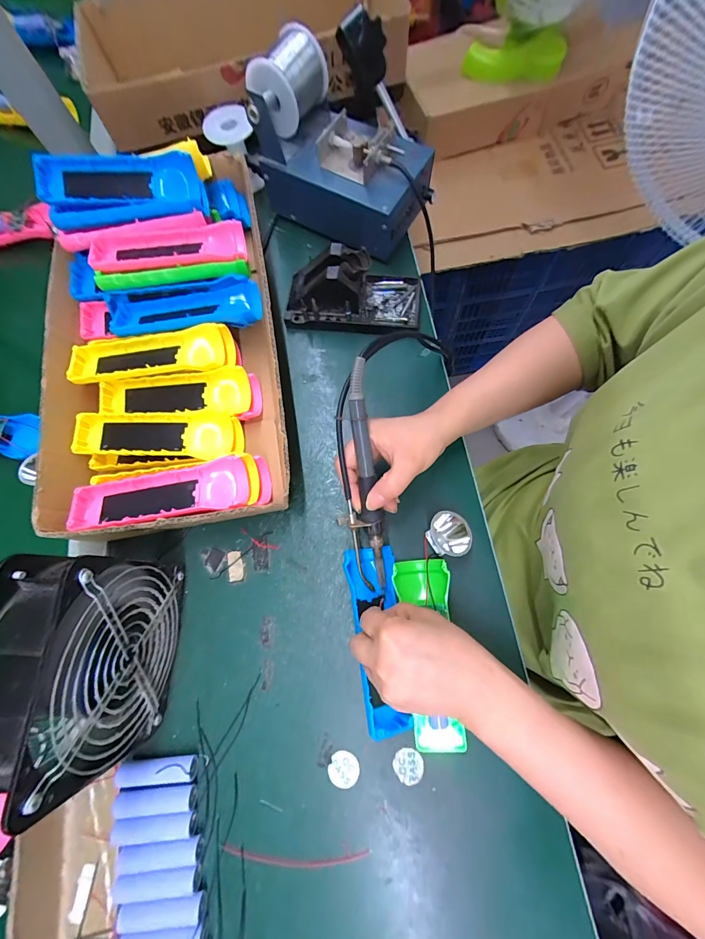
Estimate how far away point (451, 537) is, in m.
0.331
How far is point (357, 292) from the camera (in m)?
0.373
